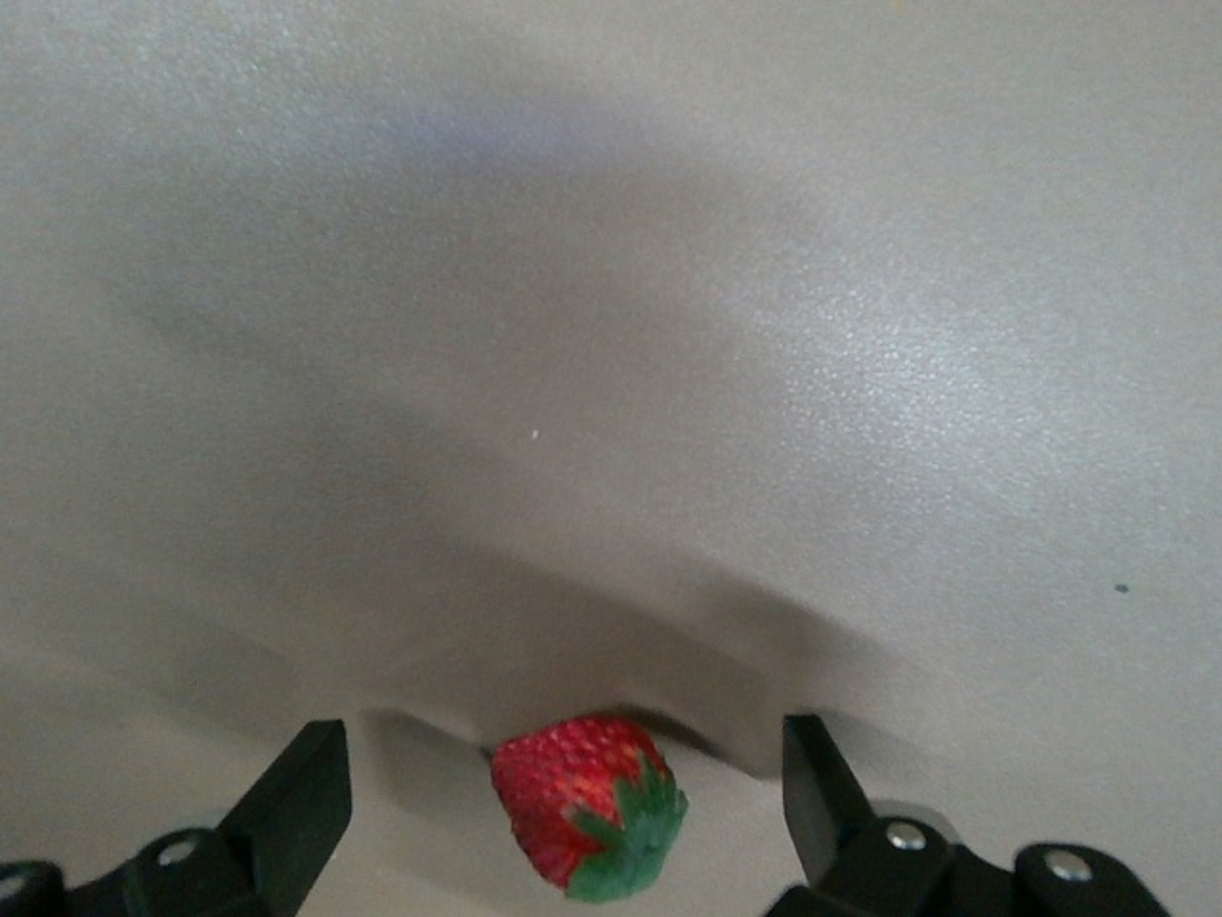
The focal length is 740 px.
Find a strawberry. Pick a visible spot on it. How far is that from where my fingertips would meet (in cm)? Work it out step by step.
Where the fingertips would meet: at (567, 730), depth ≈ 16.4 cm
Strawberry: at (587, 791), depth ≈ 12.9 cm
Forward = object depth − fingertip depth = 12.9 − 16.4 = -3.5 cm
Right of the fingertips ≈ 0.6 cm
Down from the fingertips ≈ -0.2 cm
Distance = √(forward² + right² + down²) = √((-3.5)² + 0.6² + (-0.2)²) = 3.6 cm
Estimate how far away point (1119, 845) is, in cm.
15.1
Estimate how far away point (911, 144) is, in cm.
12.3
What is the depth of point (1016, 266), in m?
0.126
